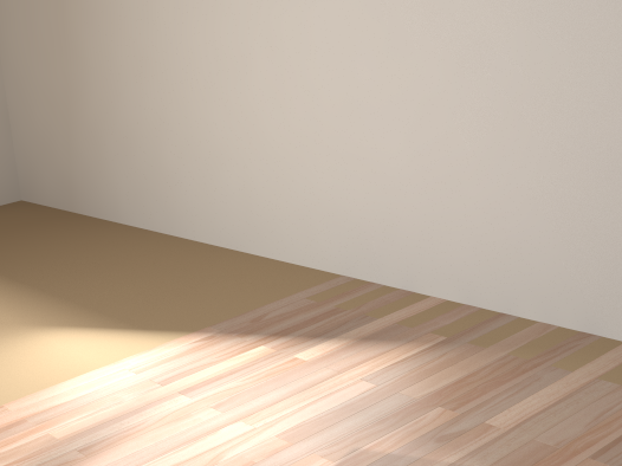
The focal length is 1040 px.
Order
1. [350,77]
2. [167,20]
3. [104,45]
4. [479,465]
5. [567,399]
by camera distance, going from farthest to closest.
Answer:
[104,45], [167,20], [350,77], [567,399], [479,465]

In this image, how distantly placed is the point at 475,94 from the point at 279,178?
127cm

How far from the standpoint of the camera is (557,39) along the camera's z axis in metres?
3.33

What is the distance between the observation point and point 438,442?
2959mm

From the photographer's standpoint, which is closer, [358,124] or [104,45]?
[358,124]

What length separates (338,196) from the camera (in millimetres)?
4387

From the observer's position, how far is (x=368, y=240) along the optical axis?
431cm

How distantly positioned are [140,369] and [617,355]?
1600mm

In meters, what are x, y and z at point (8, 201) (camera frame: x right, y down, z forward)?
(-1.98, -0.21, 6.86)

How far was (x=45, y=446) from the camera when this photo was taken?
10.6ft

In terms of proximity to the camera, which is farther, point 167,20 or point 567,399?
point 167,20

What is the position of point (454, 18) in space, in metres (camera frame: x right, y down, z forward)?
(0.51, -0.76, 3.63)

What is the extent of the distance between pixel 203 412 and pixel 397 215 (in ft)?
3.98

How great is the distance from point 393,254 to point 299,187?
59 centimetres

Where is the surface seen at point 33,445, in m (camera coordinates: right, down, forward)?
(-0.83, 0.62, 3.25)

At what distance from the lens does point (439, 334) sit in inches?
147

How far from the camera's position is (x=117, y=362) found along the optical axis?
3.83 meters

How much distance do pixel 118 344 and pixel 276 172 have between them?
1.11 meters

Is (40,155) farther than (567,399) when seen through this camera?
Yes

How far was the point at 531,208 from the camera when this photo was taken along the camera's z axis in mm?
3609

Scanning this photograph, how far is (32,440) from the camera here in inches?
129

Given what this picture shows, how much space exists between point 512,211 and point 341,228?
0.95 meters

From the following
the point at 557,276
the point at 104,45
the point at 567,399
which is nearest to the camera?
the point at 567,399
